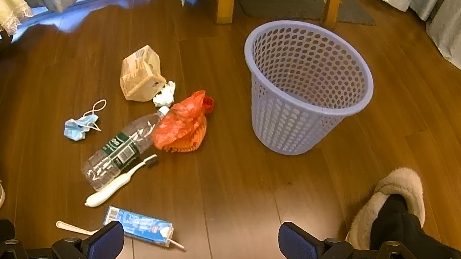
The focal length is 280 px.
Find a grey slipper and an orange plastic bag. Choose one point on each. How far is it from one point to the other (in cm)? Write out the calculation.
Grey slipper: pixel (404, 182), depth ≈ 42.5 cm
Orange plastic bag: pixel (180, 131), depth ≈ 53.3 cm
Offset across the image ≈ 44.4 cm
Depth offset = 53.3 − 42.5 = 10.8 cm
Straight-line distance = √(offset across the image² + depth offset²) = √(44.4² + 10.8²) = 45.7 cm
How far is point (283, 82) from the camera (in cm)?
61.1
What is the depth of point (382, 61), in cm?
76.7
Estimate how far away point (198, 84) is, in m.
0.681
